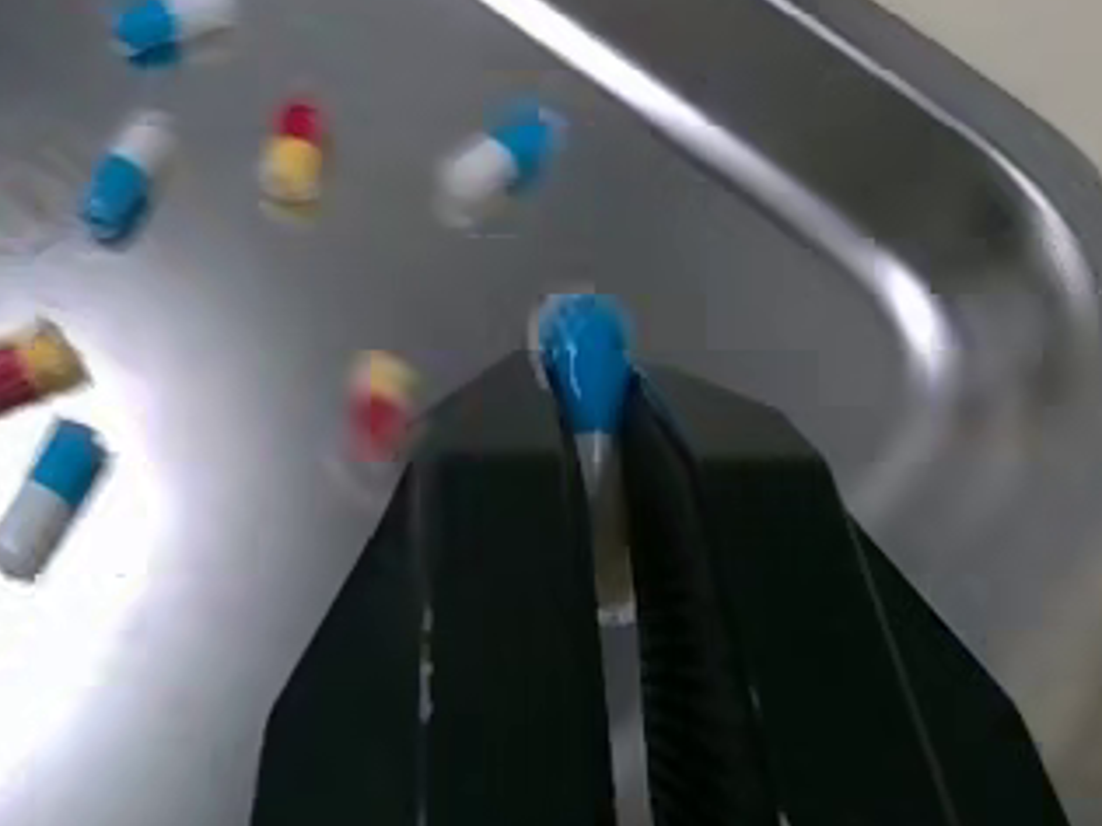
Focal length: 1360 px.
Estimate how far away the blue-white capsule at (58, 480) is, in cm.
19.1
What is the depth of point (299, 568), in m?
0.201
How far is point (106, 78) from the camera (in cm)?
24.4
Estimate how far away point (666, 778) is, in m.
0.080
